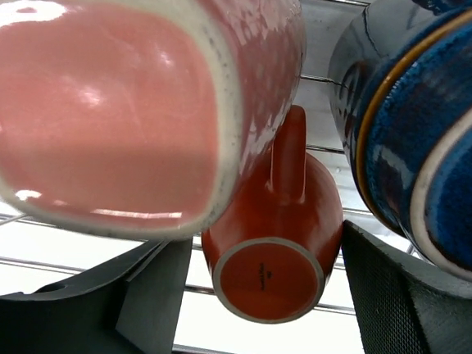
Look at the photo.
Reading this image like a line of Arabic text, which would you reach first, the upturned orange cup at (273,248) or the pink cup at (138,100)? the upturned orange cup
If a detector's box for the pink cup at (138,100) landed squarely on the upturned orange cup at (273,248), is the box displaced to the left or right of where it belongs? right
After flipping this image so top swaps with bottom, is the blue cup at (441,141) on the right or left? right
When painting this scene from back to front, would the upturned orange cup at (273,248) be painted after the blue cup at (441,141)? no
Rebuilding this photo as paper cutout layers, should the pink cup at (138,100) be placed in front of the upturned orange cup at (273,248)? yes
